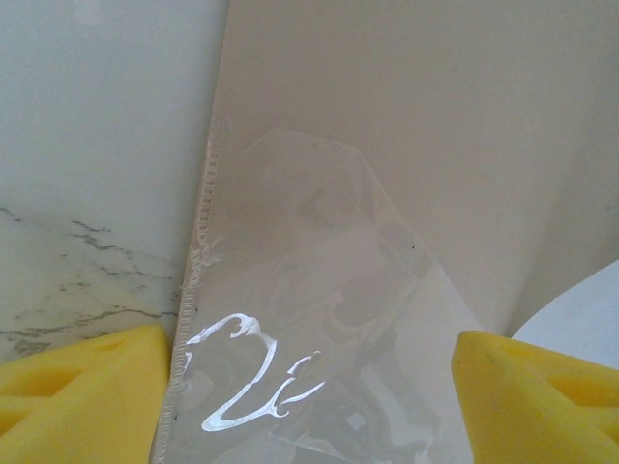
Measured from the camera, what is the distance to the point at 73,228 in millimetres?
74

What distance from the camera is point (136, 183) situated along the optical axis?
0.255 feet

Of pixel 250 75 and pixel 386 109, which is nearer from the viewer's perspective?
pixel 250 75

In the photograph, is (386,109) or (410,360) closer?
(386,109)

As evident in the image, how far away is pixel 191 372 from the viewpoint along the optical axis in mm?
96

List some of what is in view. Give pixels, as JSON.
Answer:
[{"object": "clear sleeve", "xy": [319, 320]}]

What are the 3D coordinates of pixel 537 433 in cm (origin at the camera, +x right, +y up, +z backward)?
(3.7, -3.3, -6.1)

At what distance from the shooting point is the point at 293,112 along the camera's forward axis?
0.090m

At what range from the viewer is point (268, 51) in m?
0.083

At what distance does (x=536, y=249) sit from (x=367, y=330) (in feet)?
0.303

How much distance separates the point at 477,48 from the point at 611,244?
155mm

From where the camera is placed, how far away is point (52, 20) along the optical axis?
6.4 cm

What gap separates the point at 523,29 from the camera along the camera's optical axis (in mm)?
120

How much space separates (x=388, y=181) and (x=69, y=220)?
0.264 feet

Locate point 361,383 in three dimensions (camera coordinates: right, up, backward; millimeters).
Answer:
(19, -54, -132)

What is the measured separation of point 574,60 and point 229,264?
14.4 cm

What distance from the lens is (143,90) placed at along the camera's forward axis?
73mm

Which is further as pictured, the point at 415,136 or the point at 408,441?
the point at 408,441
